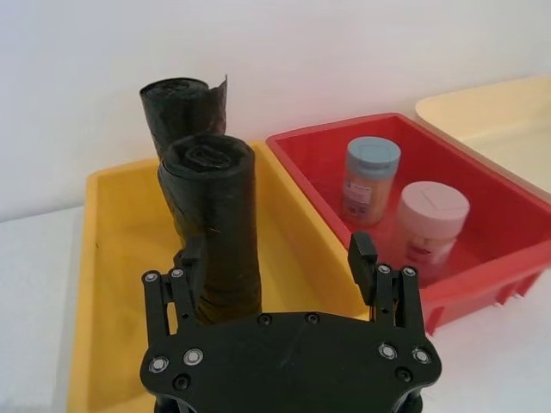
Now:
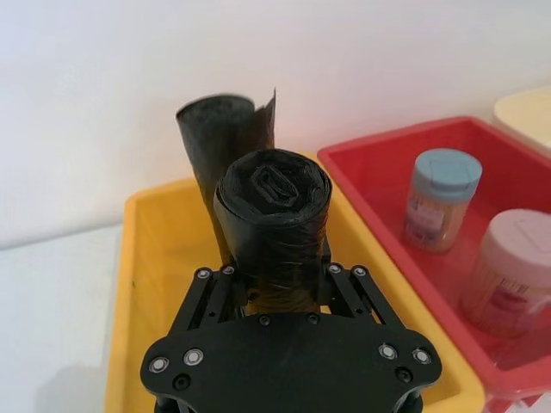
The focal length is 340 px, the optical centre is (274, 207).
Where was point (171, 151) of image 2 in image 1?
[131, 137]
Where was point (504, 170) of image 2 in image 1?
[422, 157]
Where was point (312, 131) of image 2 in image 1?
[261, 122]
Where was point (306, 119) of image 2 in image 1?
[256, 111]
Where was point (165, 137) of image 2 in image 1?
[126, 123]
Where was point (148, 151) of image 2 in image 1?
[109, 136]
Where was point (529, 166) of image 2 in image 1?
[439, 152]
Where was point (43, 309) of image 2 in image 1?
[3, 283]
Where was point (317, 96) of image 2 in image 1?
[266, 91]
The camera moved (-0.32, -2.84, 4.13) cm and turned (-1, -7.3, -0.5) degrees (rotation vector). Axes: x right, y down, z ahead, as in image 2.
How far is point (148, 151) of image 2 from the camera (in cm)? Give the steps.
Same point in image 1: (109, 136)
Lens distortion: small
With the camera's turn undone = (109, 136) rotated by (1, 7.3, 0.5) degrees = (160, 132)
Parallax in y = 132 - 151 = -19 px
Pixels from centre = 132 - 207 = -75 px
Depth = (focal length * move down - pixels from centre * move ahead) / parallax = (340 * (-2.84) - (-75) * 4.13) / (-19) = (-965.6 - (-309.75)) / (-19) = -655.85 / (-19) = 34.5 cm
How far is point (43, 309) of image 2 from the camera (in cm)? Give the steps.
Same point in image 1: (3, 283)
Lens distortion: small
With the camera's turn undone = (3, 283) rotated by (1, 7.3, 0.5) degrees = (68, 269)
Parallax in y = 269 - 309 = -40 px
Pixels from centre = 269 - 207 = 62 px
Depth = (focal length * move down - pixels from centre * move ahead) / parallax = (340 * (-2.84) - 62 * 4.13) / (-40) = (-965.6 - 256.06) / (-40) = -1221.66 / (-40) = 30.5 cm
